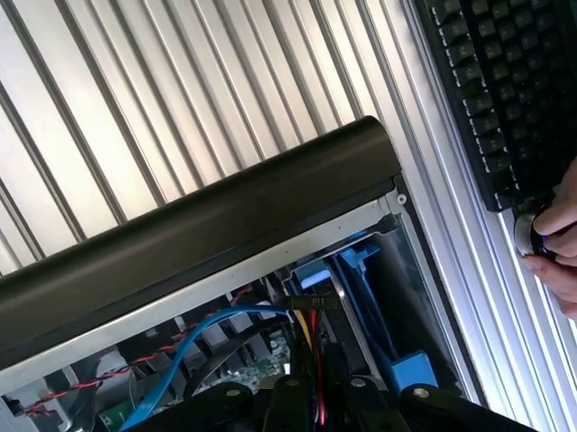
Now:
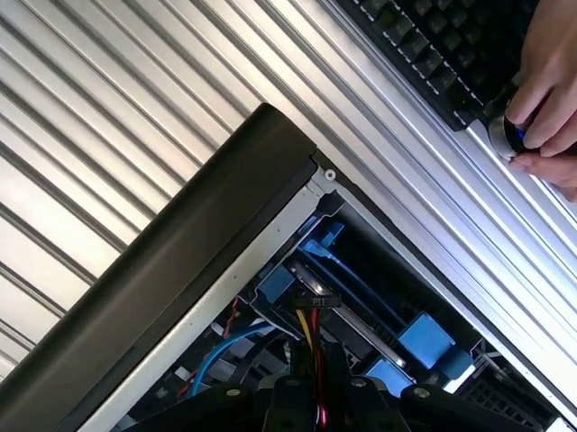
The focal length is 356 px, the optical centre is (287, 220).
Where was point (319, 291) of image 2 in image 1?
[342, 295]
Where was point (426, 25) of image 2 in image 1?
[503, 110]
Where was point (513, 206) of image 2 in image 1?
[510, 298]
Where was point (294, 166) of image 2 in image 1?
[376, 178]
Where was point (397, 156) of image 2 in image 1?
[429, 211]
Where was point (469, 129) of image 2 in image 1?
[500, 214]
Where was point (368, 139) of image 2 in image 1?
[411, 185]
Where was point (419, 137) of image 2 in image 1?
[455, 203]
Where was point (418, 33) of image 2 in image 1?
[493, 113]
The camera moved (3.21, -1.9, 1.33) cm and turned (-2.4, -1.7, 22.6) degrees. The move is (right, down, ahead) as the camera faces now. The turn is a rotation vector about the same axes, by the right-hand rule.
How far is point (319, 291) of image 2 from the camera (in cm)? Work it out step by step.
In image 1: (342, 295)
Lens distortion: small
With the camera's turn undone = (342, 295) rotated by (2.4, 1.7, -22.6) degrees = (374, 251)
Disparity in x = 374 - 319 = 55 px
Pixels from centre = 374 - 287 = 87 px
Depth = (focal length × move right - pixels from centre × move ahead) / disparity = (356 × 3.21 - 87 × 1.33) / 55 = (1142.76 - 115.71) / 55 = 1027.05 / 55 = 18.7 cm
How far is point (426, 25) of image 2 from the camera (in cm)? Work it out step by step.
In image 1: (503, 110)
Lens distortion: small
With the camera's turn undone = (503, 110) rotated by (2.4, 1.7, -22.6) degrees = (457, 12)
Disparity in x = 457 - 426 = 31 px
Pixels from centre = 457 - 287 = 170 px
Depth = (focal length × move right - pixels from centre × move ahead) / disparity = (356 × 3.21 - 170 × 1.33) / 31 = (1142.76 - 226.1) / 31 = 916.66 / 31 = 29.6 cm
